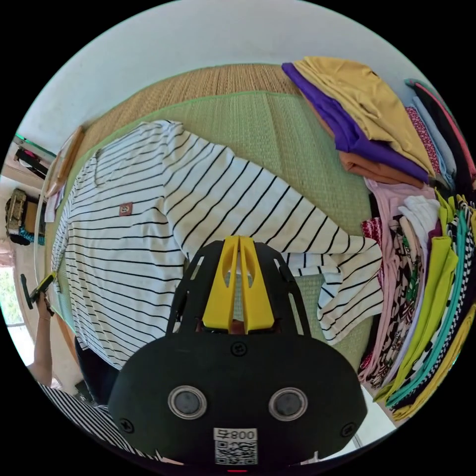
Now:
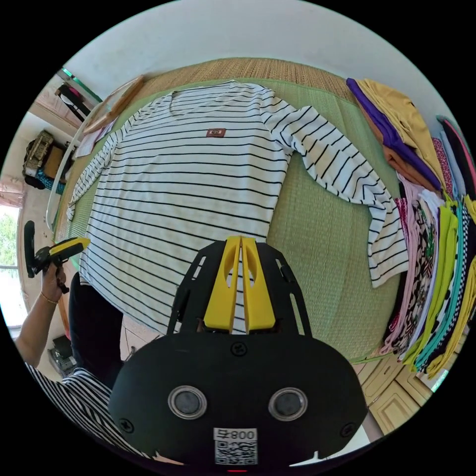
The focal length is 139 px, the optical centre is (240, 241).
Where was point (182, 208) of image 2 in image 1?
[118, 296]
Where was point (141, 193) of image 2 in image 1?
[92, 277]
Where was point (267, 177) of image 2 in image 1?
[169, 261]
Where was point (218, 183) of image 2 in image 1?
[134, 273]
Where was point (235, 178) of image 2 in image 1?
[145, 267]
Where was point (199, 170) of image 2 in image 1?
[119, 258]
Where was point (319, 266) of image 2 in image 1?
hidden
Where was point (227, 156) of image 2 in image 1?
[135, 240]
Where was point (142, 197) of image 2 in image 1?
[92, 281]
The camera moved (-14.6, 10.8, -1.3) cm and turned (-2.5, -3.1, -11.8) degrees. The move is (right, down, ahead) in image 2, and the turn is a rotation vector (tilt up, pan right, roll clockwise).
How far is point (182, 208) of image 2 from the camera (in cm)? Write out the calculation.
In image 1: (118, 296)
Lens distortion: too large to triangulate
Depth by eye ≈ 23.1 cm
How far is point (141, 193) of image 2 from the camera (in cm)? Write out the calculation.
In image 1: (92, 277)
Lens distortion: too large to triangulate
Depth by eye ≈ 24.8 cm
